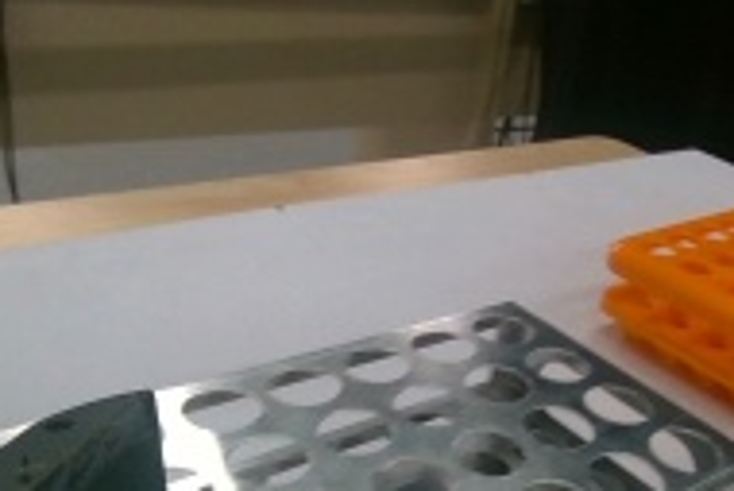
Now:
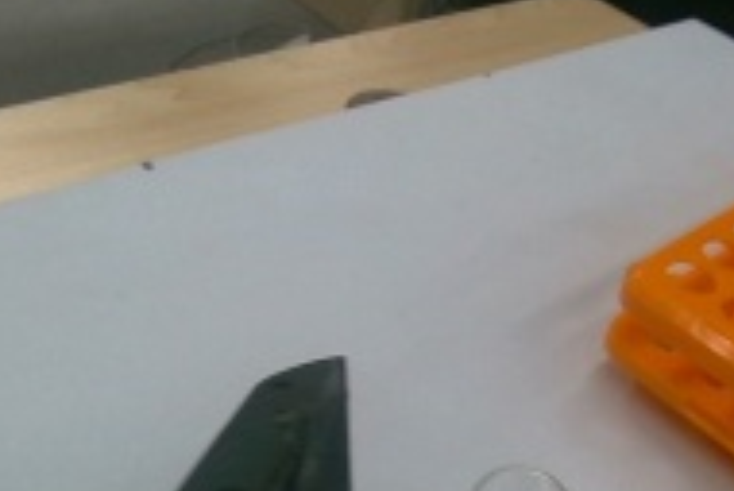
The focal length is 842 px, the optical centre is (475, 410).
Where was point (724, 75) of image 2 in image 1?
[715, 181]
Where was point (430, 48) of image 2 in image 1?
[486, 164]
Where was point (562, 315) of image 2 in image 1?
[573, 301]
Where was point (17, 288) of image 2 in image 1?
[192, 262]
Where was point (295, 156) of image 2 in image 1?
[382, 209]
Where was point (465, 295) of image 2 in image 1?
[502, 286]
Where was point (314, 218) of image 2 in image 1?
[395, 241]
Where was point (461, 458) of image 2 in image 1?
hidden
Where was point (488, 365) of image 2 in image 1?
hidden
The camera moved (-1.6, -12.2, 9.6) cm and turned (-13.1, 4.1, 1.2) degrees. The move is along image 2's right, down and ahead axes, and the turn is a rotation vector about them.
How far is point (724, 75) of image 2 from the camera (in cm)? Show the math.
In image 1: (715, 181)
Lens distortion: small
With the camera's turn undone = (715, 181) rotated by (13.1, -4.1, -1.2) degrees = (663, -42)
Disparity in y = -42 - 75 = -117 px
Pixels from centre = -42 - 410 = -452 px
Depth = (focal length * move down - pixels from centre * move ahead) / disparity = (842 * (-12.2) - (-452) * 9.6) / (-117) = (-10272.4 - (-4339.2)) / (-117) = -5933.2 / (-117) = 50.7 cm
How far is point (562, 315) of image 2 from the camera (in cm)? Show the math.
In image 1: (573, 301)
Lens distortion: small
With the camera's turn undone = (573, 301) rotated by (13.1, -4.1, -1.2) degrees = (512, 95)
Disparity in y = 95 - 315 = -220 px
Pixels from centre = 95 - 410 = -315 px
Depth = (focal length * move down - pixels from centre * move ahead) / disparity = (842 * (-12.2) - (-315) * 9.6) / (-220) = (-10272.4 - (-3024)) / (-220) = -7248.4 / (-220) = 32.9 cm
